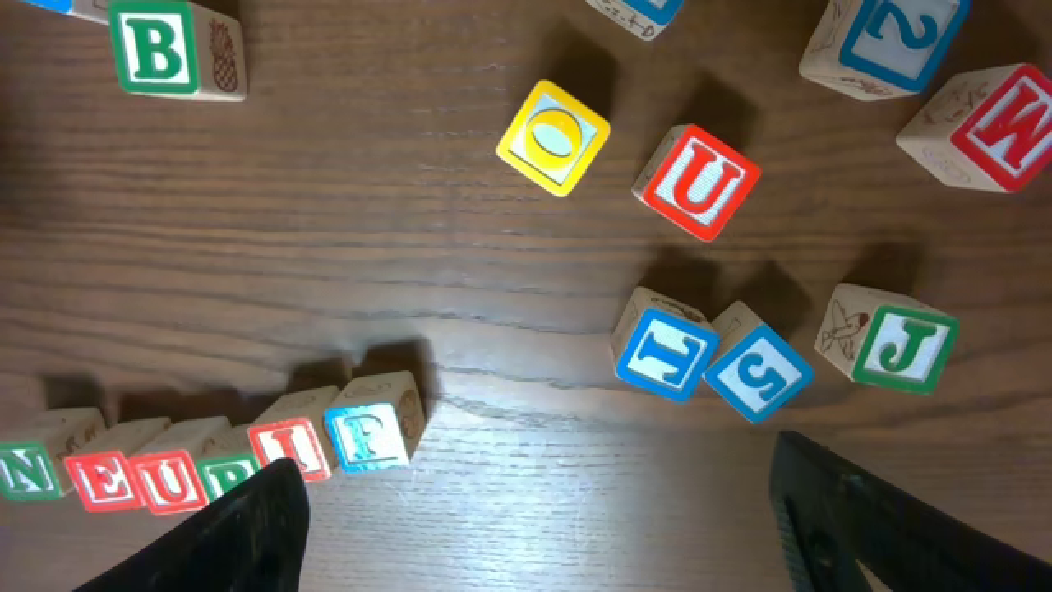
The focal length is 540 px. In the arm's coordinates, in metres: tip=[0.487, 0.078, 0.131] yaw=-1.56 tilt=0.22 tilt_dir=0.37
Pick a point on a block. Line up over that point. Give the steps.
Block: pixel (556, 134)
Where the gripper would land: (547, 304)
Error right in the image: about 0.003 m
Error up in the image: about 0.067 m
Image right, in the arm's axes = (cos(yaw), sin(yaw)) = (cos(-1.56), sin(-1.56)) = (0.011, -1.000)
Image up, in the arm's axes = (-sin(yaw), cos(yaw)) = (1.000, 0.011)
Move = error right * image right + error up * image up = 0.003 * (0.011, -1.000) + 0.067 * (1.000, 0.011) = (0.067, -0.002) m
New position = tip + move = (0.487, 0.078) + (0.067, -0.002) = (0.554, 0.076) m
Length of the move = sqrt(0.067^2 + (-0.002)^2) = 0.067 m
Already lined up (within 0.02 m)? 0.067 >= 0.02, so no
